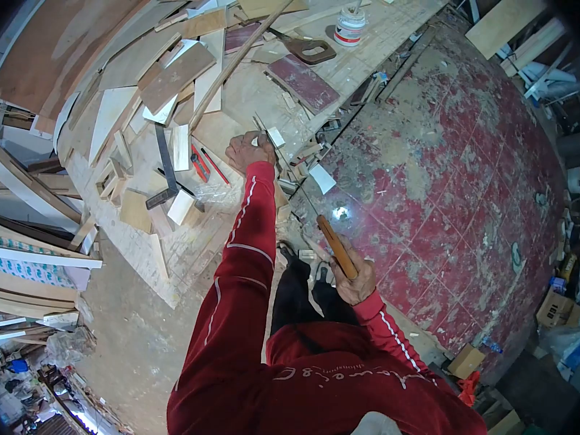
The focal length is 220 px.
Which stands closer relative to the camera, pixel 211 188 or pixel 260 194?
pixel 260 194

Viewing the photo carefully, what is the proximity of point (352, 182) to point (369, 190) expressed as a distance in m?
0.10

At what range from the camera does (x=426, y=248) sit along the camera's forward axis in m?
1.12

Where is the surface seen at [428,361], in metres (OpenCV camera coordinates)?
(1.114, 1.122, 1.233)

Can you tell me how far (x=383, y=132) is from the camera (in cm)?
111.1

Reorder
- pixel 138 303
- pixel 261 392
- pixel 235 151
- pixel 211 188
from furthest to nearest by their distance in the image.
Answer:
pixel 138 303
pixel 211 188
pixel 235 151
pixel 261 392

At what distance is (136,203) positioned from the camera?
56.9cm

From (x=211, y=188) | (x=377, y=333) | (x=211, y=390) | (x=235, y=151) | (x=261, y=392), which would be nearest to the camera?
(x=211, y=390)

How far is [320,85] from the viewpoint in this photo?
20.03 inches

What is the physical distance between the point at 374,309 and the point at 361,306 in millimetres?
26

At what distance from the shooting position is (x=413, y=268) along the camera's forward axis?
113.6 centimetres

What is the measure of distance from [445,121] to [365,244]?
0.97m

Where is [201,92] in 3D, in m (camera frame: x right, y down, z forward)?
(-0.237, -0.345, 0.506)

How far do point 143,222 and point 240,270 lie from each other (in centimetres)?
46.2

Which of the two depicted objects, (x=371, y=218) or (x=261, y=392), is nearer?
(x=261, y=392)

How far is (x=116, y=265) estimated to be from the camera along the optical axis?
1.40 m

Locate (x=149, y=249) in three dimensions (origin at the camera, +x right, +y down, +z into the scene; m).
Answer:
(-0.427, 0.093, 0.580)

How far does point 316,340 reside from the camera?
448mm

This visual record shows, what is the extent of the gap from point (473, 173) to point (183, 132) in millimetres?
1634

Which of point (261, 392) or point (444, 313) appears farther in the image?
point (444, 313)

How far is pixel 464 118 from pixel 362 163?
926 millimetres

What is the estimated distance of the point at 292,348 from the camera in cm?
44.8

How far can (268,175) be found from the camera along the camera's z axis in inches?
18.02
